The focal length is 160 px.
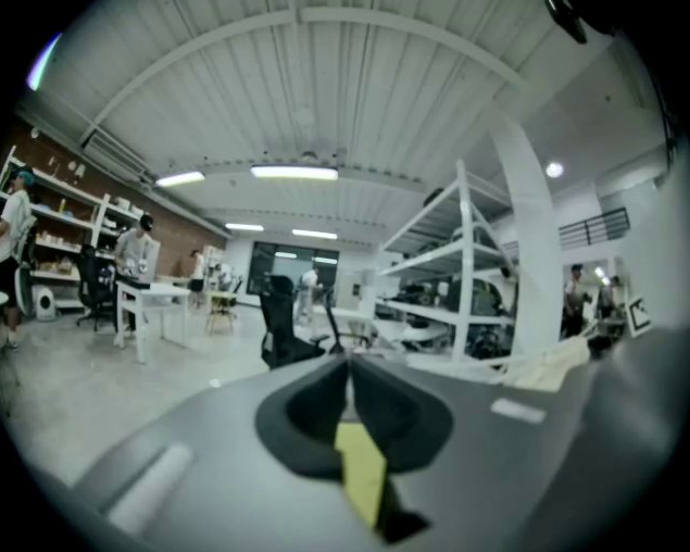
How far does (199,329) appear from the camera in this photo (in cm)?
234.1

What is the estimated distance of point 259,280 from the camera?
4.88m

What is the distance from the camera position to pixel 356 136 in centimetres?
161.4

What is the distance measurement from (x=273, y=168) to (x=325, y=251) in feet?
10.75

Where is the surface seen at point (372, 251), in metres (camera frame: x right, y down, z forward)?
(0.878, -0.793, 5.200)

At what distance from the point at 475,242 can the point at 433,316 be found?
0.59 meters

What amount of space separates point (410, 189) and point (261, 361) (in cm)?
325.1

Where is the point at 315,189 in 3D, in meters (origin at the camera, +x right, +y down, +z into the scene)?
(-0.568, -1.673, 2.918)

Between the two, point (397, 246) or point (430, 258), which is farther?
point (397, 246)

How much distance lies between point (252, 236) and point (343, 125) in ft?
15.17

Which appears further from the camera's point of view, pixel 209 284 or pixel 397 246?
pixel 209 284

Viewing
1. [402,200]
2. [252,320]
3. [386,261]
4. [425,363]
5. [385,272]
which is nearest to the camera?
[425,363]

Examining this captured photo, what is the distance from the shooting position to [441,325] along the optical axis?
1.38 m

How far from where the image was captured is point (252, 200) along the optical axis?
136.52 inches

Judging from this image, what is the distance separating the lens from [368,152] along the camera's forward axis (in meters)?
1.86

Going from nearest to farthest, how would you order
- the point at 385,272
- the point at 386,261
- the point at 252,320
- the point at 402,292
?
the point at 402,292
the point at 385,272
the point at 252,320
the point at 386,261

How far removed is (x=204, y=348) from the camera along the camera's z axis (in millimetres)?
1799

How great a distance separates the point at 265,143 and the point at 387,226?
3.35 meters

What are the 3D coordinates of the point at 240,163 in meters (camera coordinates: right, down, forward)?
(-1.743, -1.880, 2.142)

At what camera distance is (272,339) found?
1278 mm

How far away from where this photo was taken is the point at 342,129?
1.54m

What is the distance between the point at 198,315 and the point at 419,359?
4.47 metres

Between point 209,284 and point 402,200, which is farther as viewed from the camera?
point 209,284
